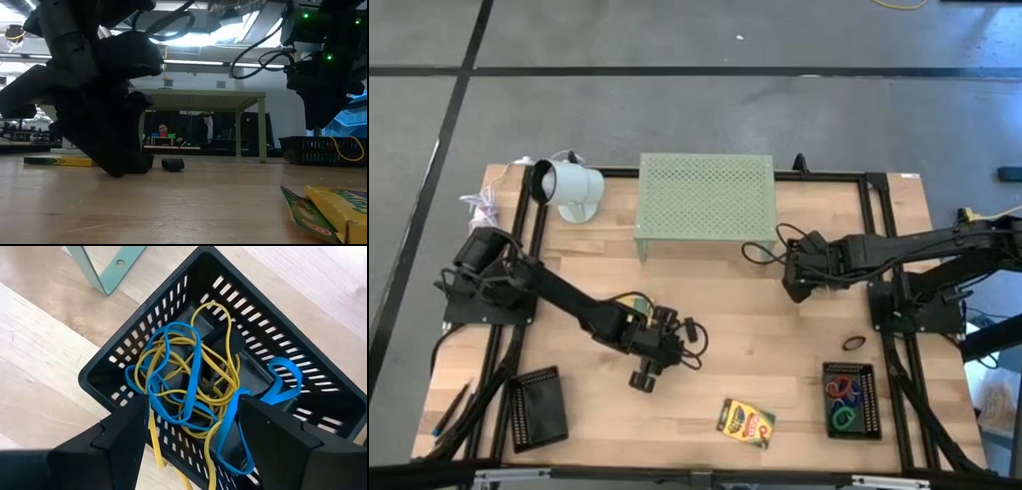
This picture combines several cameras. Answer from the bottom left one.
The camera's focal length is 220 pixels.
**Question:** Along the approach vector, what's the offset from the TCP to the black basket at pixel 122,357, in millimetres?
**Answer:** 43 millimetres along the approach axis.

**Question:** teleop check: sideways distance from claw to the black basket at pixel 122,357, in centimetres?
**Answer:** Estimate: 4.6 centimetres to the left.

